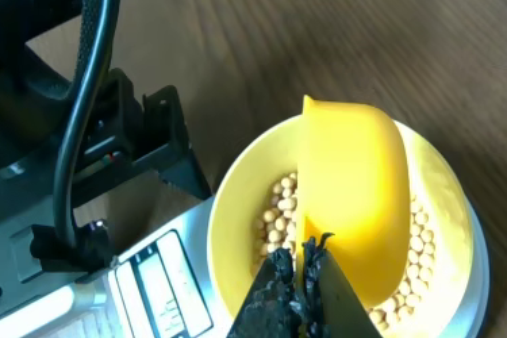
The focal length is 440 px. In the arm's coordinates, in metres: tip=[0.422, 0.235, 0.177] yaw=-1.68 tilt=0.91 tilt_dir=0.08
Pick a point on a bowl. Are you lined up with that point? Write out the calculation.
Bowl: at (265, 161)
Going straight down, the gripper lands at: (358, 327)
Error right in the image ≈ -0.037 m
Error up in the image ≈ 0.078 m
Image right, in the arm's axes = (cos(yaw), sin(yaw)) = (cos(-1.68), sin(-1.68)) = (-0.109, -0.994)
Image up, in the arm's axes = (-sin(yaw), cos(yaw)) = (0.994, -0.109)
Move = error right × image right + error up × image up = -0.037 × (-0.109, -0.994) + 0.078 × (0.994, -0.109) = (0.082, 0.028) m
New position = tip + move = (0.422, 0.235) + (0.082, 0.028) = (0.504, 0.263) m
Distance to move = √(0.082² + 0.028²) = 0.087 m
Lined up (within 0.02 m)? 0.087 ≥ 0.02, so no
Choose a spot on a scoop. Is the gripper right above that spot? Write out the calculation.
Scoop: at (352, 169)
Going straight down, the gripper lands at: (358, 327)
Error right in the image ≈ 0.016 m
Error up in the image ≈ 0.032 m
Image right, in the arm's axes = (cos(yaw), sin(yaw)) = (cos(-1.68), sin(-1.68)) = (-0.109, -0.994)
Image up, in the arm's axes = (-sin(yaw), cos(yaw)) = (0.994, -0.109)
Move = error right × image right + error up × image up = 0.016 × (-0.109, -0.994) + 0.032 × (0.994, -0.109) = (0.030, -0.019) m
New position = tip + move = (0.422, 0.235) + (0.030, -0.019) = (0.452, 0.216) m
Distance to move = √(0.030² + (-0.019)²) = 0.036 m
Lined up (within 0.02 m)? 0.036 ≥ 0.02, so no
